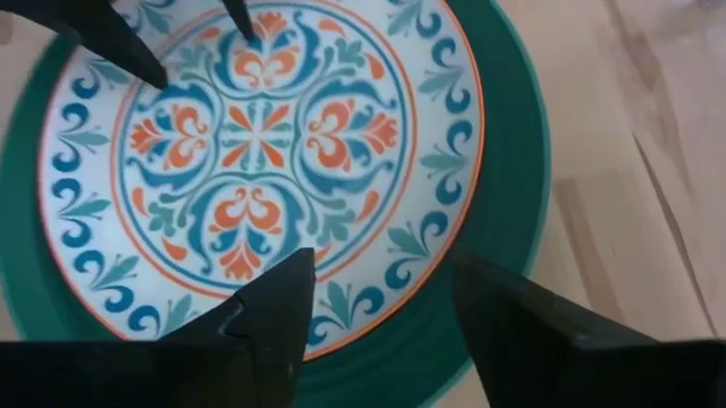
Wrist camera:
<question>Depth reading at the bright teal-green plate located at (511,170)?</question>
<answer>144 millimetres</answer>
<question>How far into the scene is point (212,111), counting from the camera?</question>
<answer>183 millimetres</answer>
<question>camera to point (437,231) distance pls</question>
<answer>149 millimetres</answer>
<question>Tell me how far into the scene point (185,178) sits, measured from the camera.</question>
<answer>177 millimetres</answer>
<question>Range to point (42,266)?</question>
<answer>167 millimetres</answer>
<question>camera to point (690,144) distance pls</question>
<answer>162 millimetres</answer>
